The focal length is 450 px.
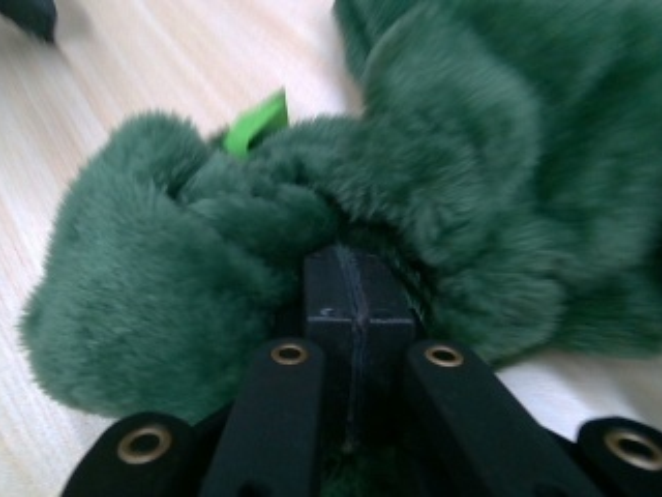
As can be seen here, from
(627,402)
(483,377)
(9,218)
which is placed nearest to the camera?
(483,377)

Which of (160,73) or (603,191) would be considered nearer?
(603,191)

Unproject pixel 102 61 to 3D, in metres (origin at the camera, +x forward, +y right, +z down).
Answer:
(0.163, -0.087, -0.071)

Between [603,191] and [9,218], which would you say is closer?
[603,191]

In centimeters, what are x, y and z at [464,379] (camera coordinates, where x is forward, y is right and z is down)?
(6.7, 1.9, 1.9)

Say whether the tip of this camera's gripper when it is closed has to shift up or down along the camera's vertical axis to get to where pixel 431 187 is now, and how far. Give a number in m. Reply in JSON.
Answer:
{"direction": "up", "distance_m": 0.020}

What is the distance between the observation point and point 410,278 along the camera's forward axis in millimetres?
94

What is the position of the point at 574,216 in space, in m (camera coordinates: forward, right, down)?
(0.084, 0.043, -0.006)

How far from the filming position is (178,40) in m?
0.165

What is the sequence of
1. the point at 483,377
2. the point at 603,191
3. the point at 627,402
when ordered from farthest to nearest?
the point at 627,402 > the point at 603,191 > the point at 483,377

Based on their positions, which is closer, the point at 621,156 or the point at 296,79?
the point at 621,156

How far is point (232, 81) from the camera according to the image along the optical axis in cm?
15.6

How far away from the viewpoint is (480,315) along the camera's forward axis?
0.090m

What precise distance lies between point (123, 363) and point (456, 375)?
58mm

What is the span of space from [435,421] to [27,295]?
0.127 meters

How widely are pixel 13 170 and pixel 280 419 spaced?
14.6cm

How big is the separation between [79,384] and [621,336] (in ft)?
0.345

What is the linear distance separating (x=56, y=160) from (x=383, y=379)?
5.31 inches

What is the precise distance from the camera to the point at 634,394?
11.4 cm

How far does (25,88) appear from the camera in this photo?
16.0cm

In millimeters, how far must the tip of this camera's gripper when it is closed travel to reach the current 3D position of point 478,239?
40

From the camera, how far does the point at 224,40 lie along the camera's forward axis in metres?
0.163

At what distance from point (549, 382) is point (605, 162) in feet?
0.163

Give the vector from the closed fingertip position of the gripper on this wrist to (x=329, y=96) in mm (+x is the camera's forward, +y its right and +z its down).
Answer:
(39, 0, -60)

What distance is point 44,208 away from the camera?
14.0 cm

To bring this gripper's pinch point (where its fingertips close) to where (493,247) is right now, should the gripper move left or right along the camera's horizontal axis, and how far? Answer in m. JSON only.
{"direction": "right", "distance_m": 0.031}

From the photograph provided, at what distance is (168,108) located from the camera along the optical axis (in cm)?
15.3
